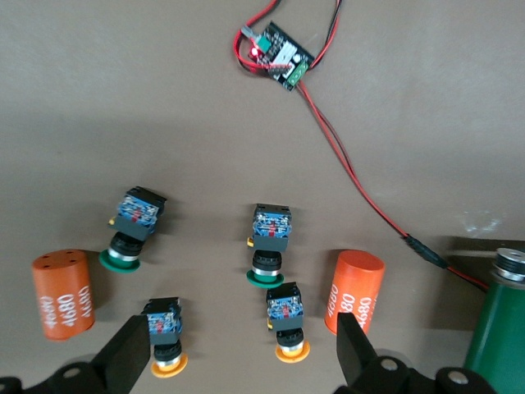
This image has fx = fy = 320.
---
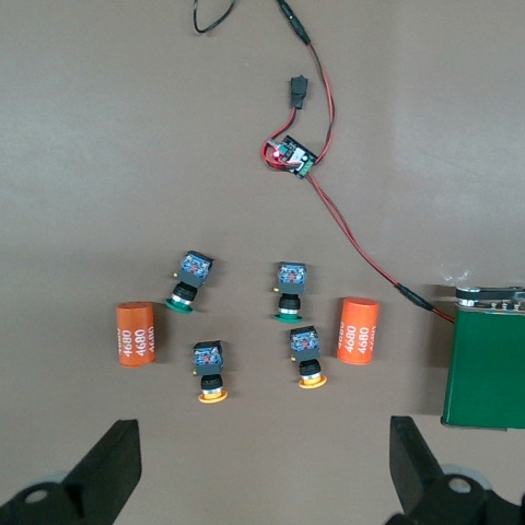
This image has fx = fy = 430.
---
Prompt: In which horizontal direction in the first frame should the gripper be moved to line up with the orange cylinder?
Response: left

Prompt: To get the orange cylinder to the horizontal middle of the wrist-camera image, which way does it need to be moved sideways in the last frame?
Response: left

